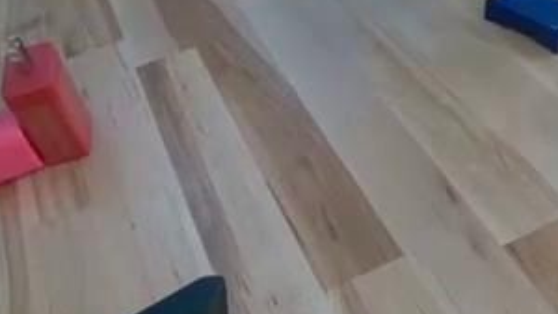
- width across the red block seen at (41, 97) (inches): 1.5
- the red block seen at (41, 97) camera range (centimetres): 33.0
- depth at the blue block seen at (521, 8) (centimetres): 39.6
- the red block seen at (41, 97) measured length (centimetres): 6.6
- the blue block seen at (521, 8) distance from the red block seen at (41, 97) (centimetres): 29.8
